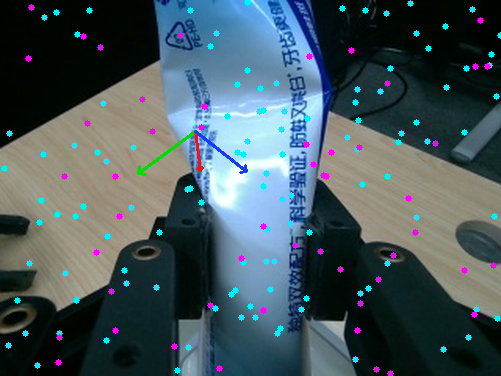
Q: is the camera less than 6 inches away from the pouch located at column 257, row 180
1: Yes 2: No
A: 1
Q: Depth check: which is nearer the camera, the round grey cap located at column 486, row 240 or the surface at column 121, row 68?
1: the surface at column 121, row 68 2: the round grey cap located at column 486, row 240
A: 2
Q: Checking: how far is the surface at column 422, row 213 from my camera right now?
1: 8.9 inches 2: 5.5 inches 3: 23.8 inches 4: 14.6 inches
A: 4
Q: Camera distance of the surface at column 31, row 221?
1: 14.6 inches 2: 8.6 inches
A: 1
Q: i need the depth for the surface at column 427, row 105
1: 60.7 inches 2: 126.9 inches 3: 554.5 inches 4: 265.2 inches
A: 1
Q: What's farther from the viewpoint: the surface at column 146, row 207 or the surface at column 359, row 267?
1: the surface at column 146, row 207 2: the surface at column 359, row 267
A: 1
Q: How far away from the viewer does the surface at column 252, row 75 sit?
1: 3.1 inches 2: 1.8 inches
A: 1
